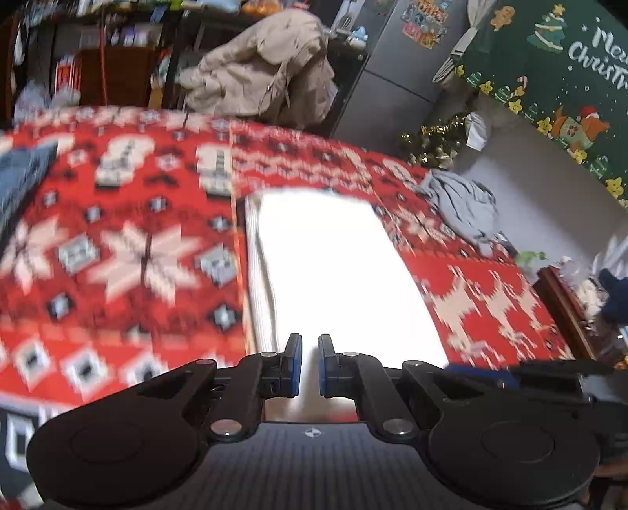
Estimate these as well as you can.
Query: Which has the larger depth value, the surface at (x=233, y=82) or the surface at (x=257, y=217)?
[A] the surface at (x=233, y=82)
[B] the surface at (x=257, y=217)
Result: A
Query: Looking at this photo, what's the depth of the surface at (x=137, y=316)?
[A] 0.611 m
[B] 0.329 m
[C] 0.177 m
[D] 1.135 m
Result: C
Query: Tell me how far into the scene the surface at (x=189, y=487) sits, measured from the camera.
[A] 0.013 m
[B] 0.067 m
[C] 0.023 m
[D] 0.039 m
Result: D
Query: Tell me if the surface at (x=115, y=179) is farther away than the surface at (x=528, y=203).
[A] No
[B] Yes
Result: A
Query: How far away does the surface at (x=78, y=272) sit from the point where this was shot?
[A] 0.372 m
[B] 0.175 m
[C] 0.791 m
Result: B
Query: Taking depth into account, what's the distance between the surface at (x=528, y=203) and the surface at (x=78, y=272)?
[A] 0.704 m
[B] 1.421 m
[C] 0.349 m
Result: B
